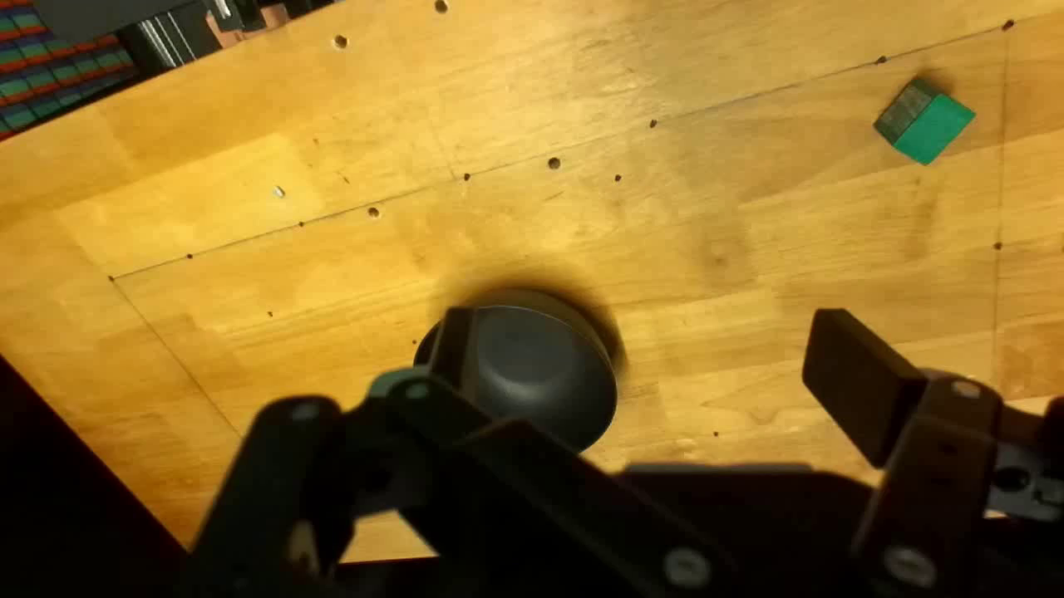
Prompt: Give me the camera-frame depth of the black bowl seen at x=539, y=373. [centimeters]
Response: about 57.4 cm

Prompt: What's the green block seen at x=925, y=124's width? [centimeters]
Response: about 4.6 cm

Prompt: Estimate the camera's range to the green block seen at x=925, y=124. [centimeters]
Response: about 37.7 cm

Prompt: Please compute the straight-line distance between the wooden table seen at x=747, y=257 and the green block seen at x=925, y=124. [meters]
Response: about 0.150 m

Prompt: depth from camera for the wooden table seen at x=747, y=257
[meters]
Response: about 0.485 m

